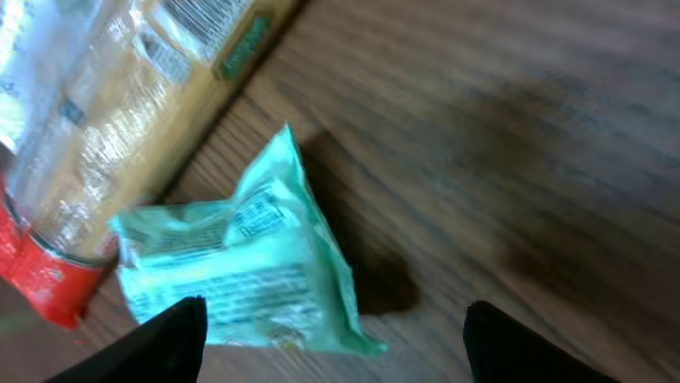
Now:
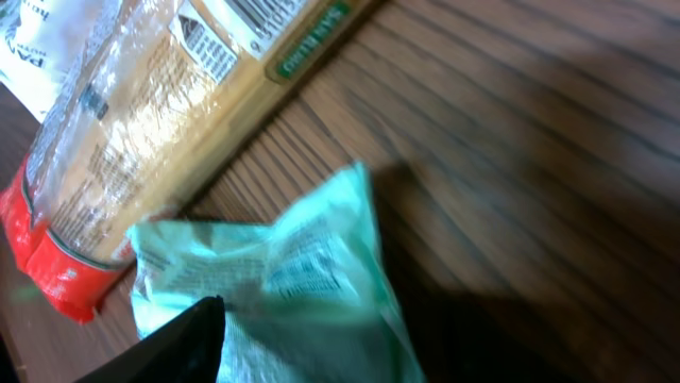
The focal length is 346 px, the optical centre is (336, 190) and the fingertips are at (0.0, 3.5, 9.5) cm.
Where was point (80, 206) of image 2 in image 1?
[61, 207]
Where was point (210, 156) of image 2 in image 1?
[176, 147]
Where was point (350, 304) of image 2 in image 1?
[291, 227]
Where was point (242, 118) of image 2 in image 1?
[199, 112]
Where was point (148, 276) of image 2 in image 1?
[134, 249]
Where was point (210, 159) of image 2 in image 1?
[176, 149]
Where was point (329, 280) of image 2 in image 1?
[274, 211]
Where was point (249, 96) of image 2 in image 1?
[202, 94]
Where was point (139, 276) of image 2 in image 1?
[126, 253]
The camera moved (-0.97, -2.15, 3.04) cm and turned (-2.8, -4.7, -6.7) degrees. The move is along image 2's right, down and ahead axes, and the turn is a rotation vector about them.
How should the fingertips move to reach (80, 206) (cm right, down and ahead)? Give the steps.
In image 1: (61, 207)
Lens distortion: small
With the camera's turn undone = (61, 207) rotated by (2.8, 4.7, 6.7) degrees = (105, 161)
Shift in y = 161 - 206 = -45 px
Pixels from centre = 161 - 190 = -29 px
Depth = (focal length * move down - pixels from centre * move ahead) / shift = (346 * (-2.15) - (-29) * 3.04) / (-45) = (-743.9 - (-88.16)) / (-45) = -655.74 / (-45) = 14.6 cm
Right of the camera ~ -11.0 cm
Down from the camera ~ 0.7 cm
Offset = (right, down, depth) - fingertips = (-11.0, 0.7, 14.6) - (0.0, 3.5, 9.5) = (-11.0, -2.8, 5.1) cm
Between the fingers? no
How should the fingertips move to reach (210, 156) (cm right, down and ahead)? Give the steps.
In image 1: (176, 147)
Lens distortion: small
With the camera's turn undone = (176, 147) rotated by (2.8, 4.7, 6.7) degrees = (215, 115)
Shift in y = 115 - 156 = -41 px
Pixels from centre = 115 - 190 = -75 px
Depth = (focal length * move down - pixels from centre * move ahead) / shift = (346 * (-2.15) - (-75) * 3.04) / (-41) = (-743.9 - (-228)) / (-41) = -515.9 / (-41) = 12.6 cm
Right of the camera = (x - centre x) * depth / focal length = (210 - 336) * 12.6 / 346 = -4.6 cm
Down from the camera = (y - centre y) * depth / focal length = (156 - 190) * 12.6 / 346 = -1.2 cm
Offset = (right, down, depth) - fingertips = (-4.6, -1.2, 12.6) - (0.0, 3.5, 9.5) = (-4.6, -4.7, 3.1) cm
Between the fingers? no
